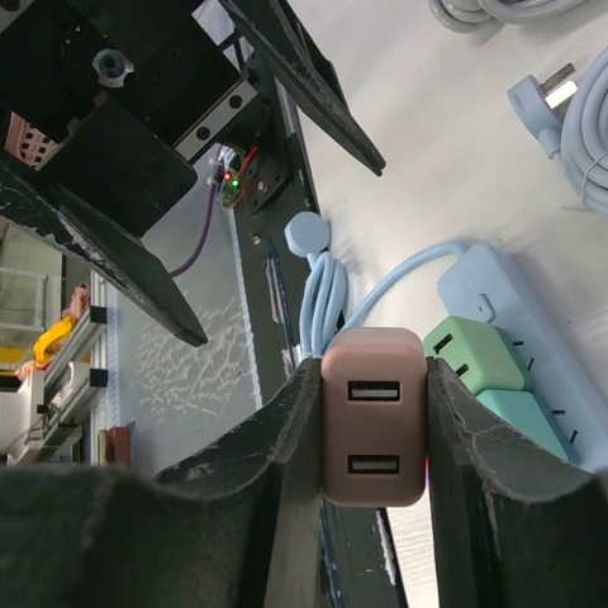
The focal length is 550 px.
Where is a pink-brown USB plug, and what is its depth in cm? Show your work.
Pixel: (374, 370)
Edge pixels: (374, 328), (374, 506)
Span in the image = 506 - 328 = 178 px
Real span ≈ 4.3 cm
Depth = focal length * real span / span in the image = 550 * 4.3 / 178 = 13.3 cm
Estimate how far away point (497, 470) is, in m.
0.075
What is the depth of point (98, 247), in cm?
18.6
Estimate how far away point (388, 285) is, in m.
0.406
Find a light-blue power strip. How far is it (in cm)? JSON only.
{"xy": [485, 294], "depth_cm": 30.8}
